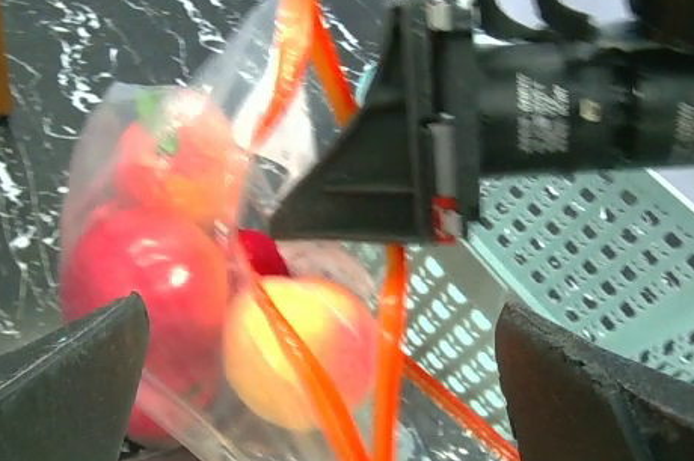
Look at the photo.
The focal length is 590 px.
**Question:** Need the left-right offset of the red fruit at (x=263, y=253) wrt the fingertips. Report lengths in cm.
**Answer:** It comes to 2.7cm to the left.

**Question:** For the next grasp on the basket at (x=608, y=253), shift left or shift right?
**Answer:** Right for the basket at (x=608, y=253).

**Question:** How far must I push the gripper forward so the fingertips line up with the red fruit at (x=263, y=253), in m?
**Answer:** It's 0.091m.

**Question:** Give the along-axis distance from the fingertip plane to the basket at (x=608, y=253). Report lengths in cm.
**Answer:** The basket at (x=608, y=253) is 21.0cm ahead.

